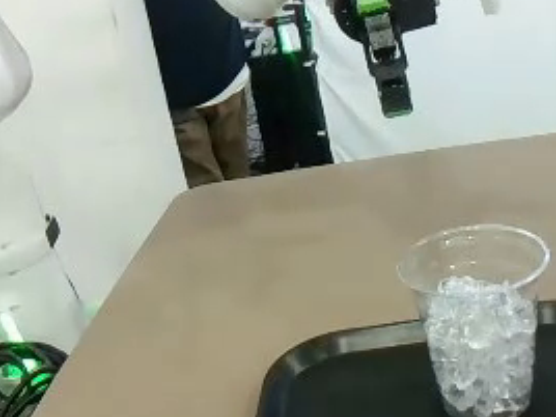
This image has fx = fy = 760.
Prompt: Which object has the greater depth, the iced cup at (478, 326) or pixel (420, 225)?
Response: Pixel (420, 225).

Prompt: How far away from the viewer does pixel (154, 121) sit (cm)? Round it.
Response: Approximately 201 cm.

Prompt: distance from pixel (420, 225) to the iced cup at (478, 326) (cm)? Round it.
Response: Approximately 32 cm.

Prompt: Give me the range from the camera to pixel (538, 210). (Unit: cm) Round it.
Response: Approximately 69 cm.

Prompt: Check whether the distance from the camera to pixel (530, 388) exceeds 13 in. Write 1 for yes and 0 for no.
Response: 1

